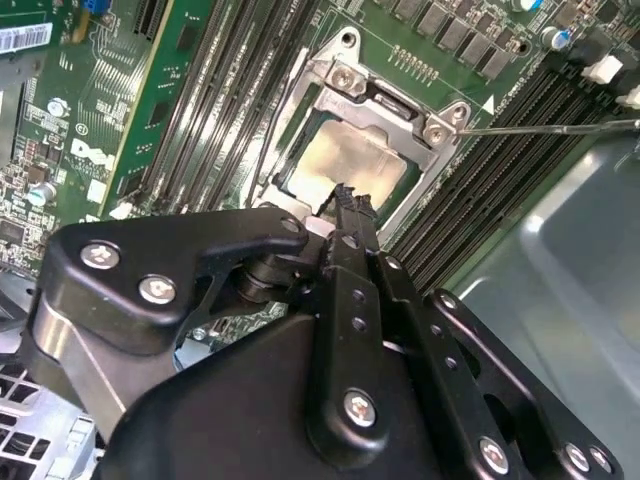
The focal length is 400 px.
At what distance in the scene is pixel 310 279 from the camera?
11.5 cm

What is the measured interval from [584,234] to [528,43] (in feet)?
0.271

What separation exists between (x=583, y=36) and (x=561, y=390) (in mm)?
134

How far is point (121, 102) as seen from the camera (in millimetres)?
165

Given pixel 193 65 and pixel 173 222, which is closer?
pixel 173 222

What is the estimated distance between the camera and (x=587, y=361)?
0.467 feet

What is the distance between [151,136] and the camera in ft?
0.515

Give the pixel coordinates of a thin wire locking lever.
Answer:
(545,129)

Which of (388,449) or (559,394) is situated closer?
(388,449)

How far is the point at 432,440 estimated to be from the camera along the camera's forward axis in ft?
0.235

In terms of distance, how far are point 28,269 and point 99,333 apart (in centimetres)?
19.1

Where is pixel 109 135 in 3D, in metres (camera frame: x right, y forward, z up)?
(-0.092, 0.173, 0.045)

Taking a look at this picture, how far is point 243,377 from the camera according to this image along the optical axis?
0.065 metres

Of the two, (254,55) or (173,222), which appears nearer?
(173,222)

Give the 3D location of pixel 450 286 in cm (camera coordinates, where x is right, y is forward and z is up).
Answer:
(7.3, 21.9, -2.7)

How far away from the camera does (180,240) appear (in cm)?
8.5

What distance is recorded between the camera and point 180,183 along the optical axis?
0.183m

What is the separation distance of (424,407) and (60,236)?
2.93 inches
